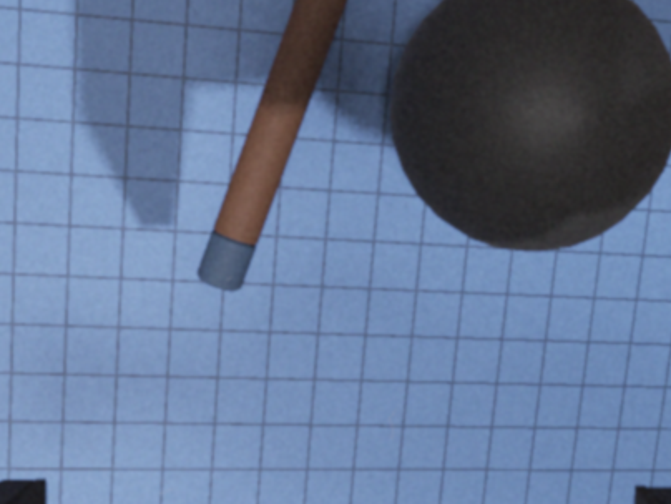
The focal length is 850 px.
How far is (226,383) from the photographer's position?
0.24 metres

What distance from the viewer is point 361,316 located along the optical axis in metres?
0.24

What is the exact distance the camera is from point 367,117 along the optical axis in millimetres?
228

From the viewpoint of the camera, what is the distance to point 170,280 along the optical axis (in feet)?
0.76

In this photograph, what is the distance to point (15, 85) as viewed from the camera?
0.704 feet

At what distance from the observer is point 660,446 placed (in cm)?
26.3

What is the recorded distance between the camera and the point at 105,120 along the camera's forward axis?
21.9 centimetres

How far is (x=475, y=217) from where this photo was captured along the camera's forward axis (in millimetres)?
185
